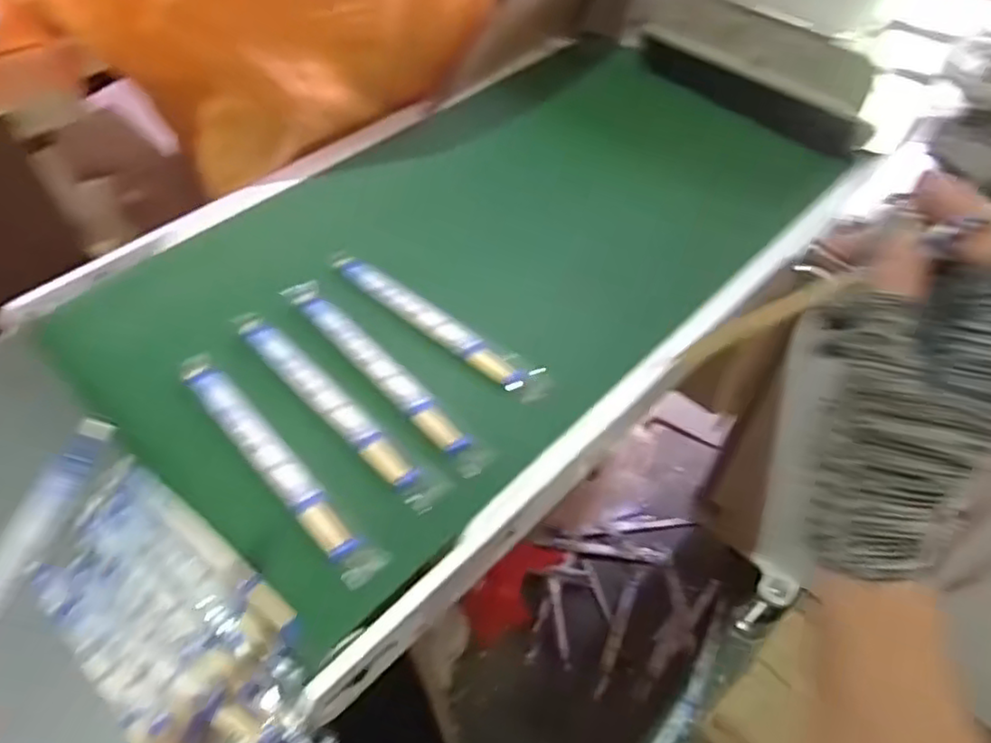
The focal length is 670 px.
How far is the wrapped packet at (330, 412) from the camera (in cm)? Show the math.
Edges: (246, 314), (433, 503)
Physical span ≈ 19.0 cm
Apparent span = √((433 − 246)² + (503 − 314)²) = 266 px
Distance from the camera = focal length × physical span / apparent span = 670 × 19.0 / 266 = 47.9 cm
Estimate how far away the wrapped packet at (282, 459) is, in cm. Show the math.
Edges: (184, 362), (372, 577)
Physical span ≈ 19.1 cm
Apparent span = √((372 − 184)² + (577 − 362)²) = 286 px
Distance from the camera = focal length × physical span / apparent span = 670 × 19.1 / 286 = 44.7 cm
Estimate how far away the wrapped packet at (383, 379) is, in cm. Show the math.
Edges: (298, 285), (482, 470)
Physical span ≈ 19.5 cm
Apparent span = √((482 − 298)² + (470 − 285)²) = 261 px
Distance from the camera = focal length × physical span / apparent span = 670 × 19.5 / 261 = 50.1 cm
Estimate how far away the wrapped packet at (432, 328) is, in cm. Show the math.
Edges: (332, 262), (546, 392)
Physical span ≈ 20.1 cm
Apparent span = √((546 − 332)² + (392 − 262)²) = 250 px
Distance from the camera = focal length × physical span / apparent span = 670 × 20.1 / 250 = 53.9 cm
